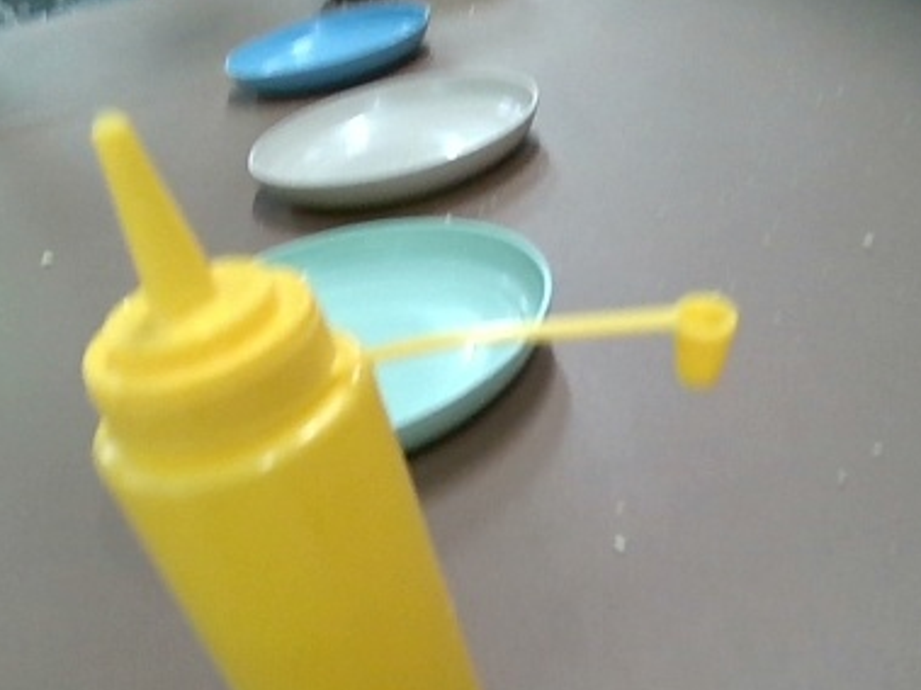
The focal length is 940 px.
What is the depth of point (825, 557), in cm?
28.5
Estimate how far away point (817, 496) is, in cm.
30.7
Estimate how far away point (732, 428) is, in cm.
34.4
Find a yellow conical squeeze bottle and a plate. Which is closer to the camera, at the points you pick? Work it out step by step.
Yellow conical squeeze bottle: at (246, 450), depth ≈ 13.9 cm
Plate: at (407, 137), depth ≈ 64.7 cm
Compare the depths: 13.9 < 64.7
Answer: yellow conical squeeze bottle
